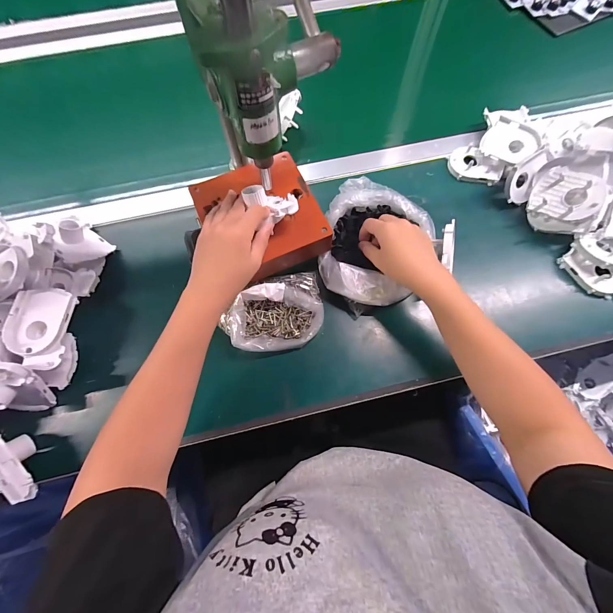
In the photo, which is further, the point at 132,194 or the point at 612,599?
the point at 132,194

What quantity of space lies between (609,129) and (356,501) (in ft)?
2.069

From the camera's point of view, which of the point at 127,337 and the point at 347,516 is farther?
the point at 127,337

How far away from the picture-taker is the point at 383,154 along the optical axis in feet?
1.801

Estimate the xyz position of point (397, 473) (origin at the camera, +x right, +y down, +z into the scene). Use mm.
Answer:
(91, 168, 303)

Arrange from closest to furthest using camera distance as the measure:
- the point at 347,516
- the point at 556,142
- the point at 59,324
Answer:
1. the point at 347,516
2. the point at 59,324
3. the point at 556,142

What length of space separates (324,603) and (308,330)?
264 millimetres

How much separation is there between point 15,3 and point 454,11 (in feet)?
3.973

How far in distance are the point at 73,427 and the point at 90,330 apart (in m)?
0.124

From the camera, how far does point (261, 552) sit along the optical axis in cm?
23.0

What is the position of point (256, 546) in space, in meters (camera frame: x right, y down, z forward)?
(-0.039, 0.186, 0.235)

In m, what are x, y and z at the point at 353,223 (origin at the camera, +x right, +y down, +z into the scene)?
(0.068, -0.120, 0.440)

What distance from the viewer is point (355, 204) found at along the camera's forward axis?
448 mm

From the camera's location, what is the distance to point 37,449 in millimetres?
371

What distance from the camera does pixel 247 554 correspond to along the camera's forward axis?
229 millimetres

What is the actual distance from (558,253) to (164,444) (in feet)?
1.890

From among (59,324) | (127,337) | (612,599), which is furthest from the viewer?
(127,337)

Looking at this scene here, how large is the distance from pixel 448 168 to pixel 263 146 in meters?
0.353

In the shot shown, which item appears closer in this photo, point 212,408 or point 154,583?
point 154,583

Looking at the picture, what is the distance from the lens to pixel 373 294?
1.313ft

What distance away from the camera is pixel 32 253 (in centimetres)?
37.4

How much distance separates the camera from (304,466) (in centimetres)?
37.7

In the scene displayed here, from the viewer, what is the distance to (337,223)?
0.440m
